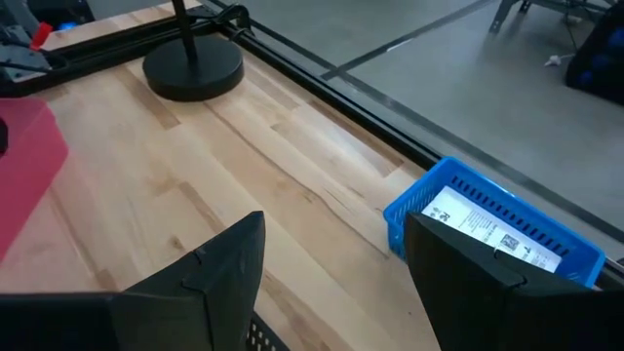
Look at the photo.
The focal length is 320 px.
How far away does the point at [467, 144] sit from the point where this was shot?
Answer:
About 1718 mm
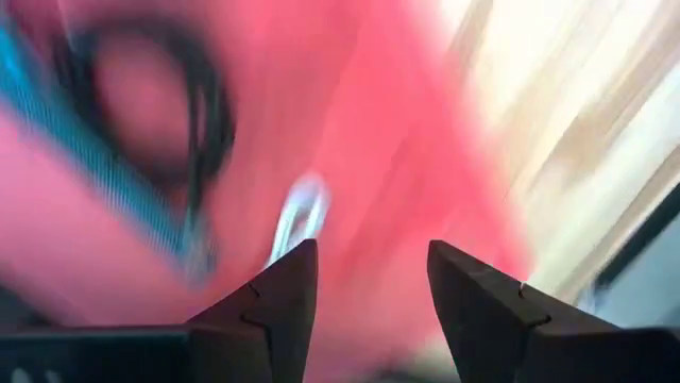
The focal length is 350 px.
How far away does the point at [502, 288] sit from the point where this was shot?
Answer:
About 72 mm
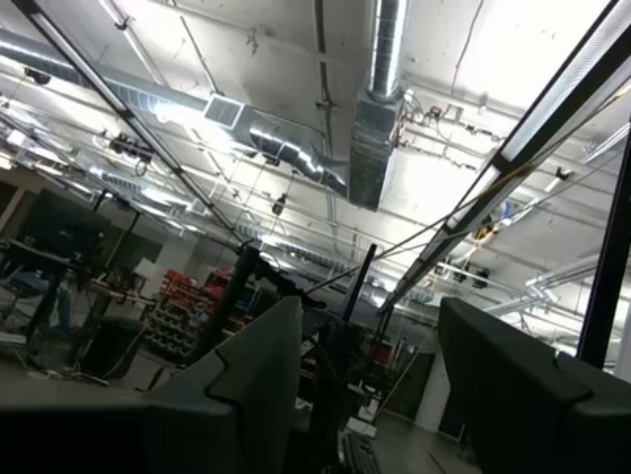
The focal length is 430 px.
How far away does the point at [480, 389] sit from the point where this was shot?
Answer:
About 81 mm
